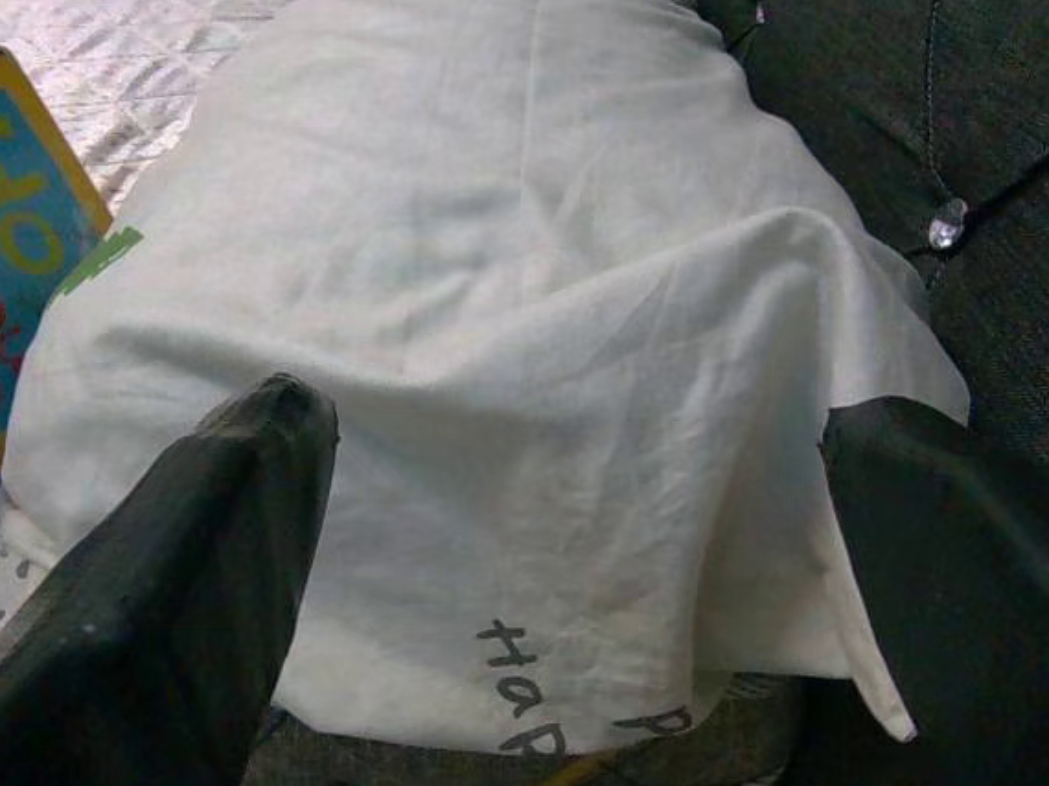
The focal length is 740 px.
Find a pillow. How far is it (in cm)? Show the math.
Pixel: (486, 197)
Edge pixels: (30, 352), (941, 352)
Apparent span = 941 - 30 = 911 px
Real span: about 29.9 cm
Distance = focal length * real span / apparent span = 740 * 29.9 / 911 = 24.3 cm
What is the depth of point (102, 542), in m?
0.063
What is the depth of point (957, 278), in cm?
25.0
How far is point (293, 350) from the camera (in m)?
0.218
